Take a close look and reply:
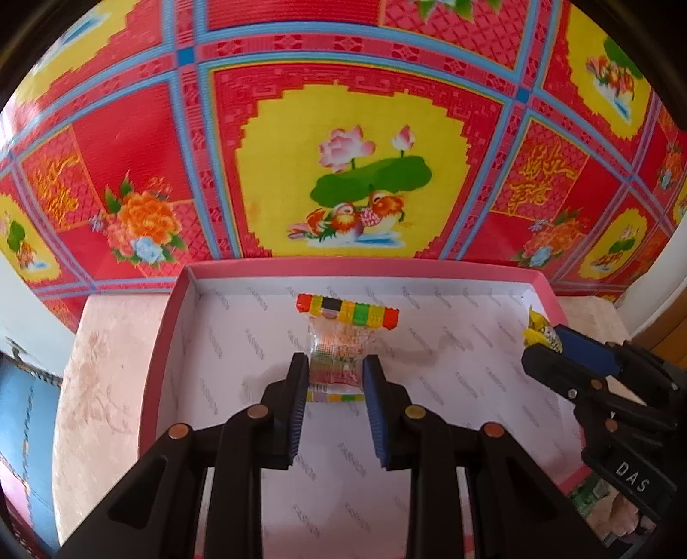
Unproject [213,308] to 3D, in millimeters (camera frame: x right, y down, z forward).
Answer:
(-80, 11, 164)

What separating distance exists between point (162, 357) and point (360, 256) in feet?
0.433

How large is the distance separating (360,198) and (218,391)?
0.132 metres

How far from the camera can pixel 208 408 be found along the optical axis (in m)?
0.127

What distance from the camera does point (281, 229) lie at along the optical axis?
14.0cm

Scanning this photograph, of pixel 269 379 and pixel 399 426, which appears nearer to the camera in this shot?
pixel 399 426

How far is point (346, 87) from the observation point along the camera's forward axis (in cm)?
8.0

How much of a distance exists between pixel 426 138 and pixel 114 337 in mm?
234

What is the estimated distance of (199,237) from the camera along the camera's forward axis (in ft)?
0.449

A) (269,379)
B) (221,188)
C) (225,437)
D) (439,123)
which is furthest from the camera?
(269,379)

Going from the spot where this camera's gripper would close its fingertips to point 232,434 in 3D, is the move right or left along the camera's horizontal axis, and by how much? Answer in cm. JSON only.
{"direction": "left", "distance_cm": 2.9}

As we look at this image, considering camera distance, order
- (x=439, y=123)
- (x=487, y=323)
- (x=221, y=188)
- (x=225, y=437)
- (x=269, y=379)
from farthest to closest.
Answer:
1. (x=487, y=323)
2. (x=269, y=379)
3. (x=221, y=188)
4. (x=439, y=123)
5. (x=225, y=437)

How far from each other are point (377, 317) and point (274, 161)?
8.8 cm

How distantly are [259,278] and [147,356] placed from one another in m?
0.096

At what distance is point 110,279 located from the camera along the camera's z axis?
154mm

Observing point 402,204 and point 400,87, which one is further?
point 402,204

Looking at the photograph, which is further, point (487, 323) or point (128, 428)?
point (487, 323)

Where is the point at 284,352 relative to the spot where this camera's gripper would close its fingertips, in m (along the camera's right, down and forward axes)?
(-0.029, 0.001, 0.022)

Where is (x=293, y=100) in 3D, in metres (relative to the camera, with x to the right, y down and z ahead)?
(-0.016, -0.076, 0.083)

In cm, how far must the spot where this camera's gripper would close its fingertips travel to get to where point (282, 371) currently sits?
3.4

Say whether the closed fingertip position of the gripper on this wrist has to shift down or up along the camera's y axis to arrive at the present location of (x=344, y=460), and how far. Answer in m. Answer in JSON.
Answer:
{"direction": "down", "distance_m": 0.054}

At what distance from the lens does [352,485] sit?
111 mm

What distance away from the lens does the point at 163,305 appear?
0.167 meters

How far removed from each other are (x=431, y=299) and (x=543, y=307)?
10.7 centimetres

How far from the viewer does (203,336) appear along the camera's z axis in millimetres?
153

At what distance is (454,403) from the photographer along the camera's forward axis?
141mm

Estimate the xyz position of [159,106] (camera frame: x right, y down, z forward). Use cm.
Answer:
(-7.3, -7.9, 7.2)
